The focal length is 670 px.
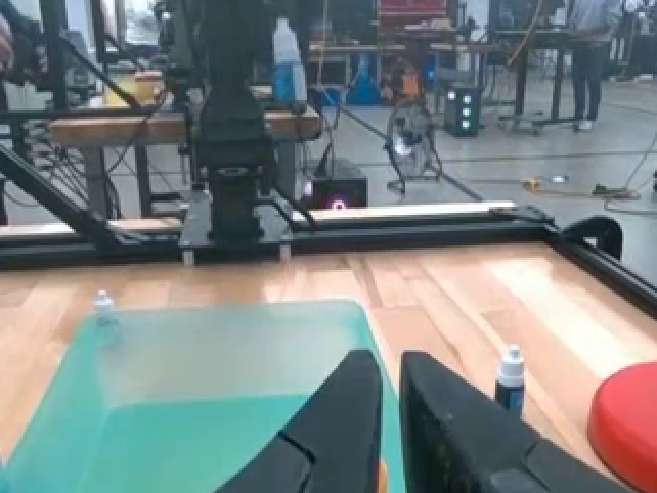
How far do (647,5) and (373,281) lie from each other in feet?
14.684

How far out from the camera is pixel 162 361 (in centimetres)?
45.7

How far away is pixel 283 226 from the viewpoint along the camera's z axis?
2.593ft

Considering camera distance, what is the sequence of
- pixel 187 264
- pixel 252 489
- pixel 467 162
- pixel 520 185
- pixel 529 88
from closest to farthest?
pixel 252 489, pixel 187 264, pixel 520 185, pixel 467 162, pixel 529 88

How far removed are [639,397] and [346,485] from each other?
1.330 feet

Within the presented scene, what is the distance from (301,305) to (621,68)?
467.8cm

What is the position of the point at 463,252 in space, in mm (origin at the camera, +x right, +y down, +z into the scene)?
(157, 8, 773)

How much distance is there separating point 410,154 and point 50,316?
11.778 ft

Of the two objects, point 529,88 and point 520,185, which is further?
point 529,88

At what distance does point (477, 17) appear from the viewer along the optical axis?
14.424 feet

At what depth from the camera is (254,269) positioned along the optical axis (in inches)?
28.65

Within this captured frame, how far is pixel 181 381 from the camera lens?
18.21 inches

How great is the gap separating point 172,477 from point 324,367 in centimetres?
13.6

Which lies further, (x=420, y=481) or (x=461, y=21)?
(x=461, y=21)

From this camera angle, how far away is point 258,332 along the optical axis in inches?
18.10

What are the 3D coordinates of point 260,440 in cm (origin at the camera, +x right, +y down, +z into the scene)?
(-4.3, 12.4, 41.6)

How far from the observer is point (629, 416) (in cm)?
39.4

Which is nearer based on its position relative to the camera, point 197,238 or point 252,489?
point 252,489

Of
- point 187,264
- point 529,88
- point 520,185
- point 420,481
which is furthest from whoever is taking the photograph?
point 529,88

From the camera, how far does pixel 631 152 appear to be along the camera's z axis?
14.392 feet

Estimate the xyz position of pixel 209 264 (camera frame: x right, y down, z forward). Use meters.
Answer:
(-0.133, 0.021, 0.744)

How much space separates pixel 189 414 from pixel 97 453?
2.63 inches

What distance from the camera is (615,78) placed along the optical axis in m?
4.597
